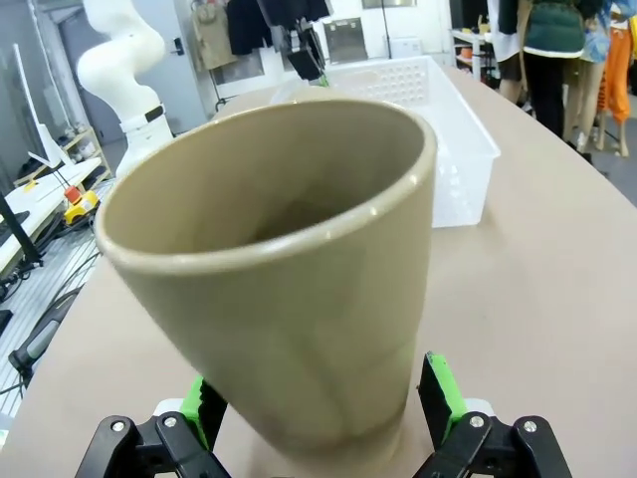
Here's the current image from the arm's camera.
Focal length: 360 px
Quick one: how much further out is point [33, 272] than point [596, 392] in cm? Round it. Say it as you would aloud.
fifty-one centimetres
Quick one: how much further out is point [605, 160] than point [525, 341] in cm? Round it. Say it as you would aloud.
one hundred seventy-one centimetres
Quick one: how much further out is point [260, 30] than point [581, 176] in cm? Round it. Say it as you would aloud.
two hundred ninety-two centimetres
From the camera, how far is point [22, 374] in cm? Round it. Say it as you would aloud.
thirty-nine centimetres
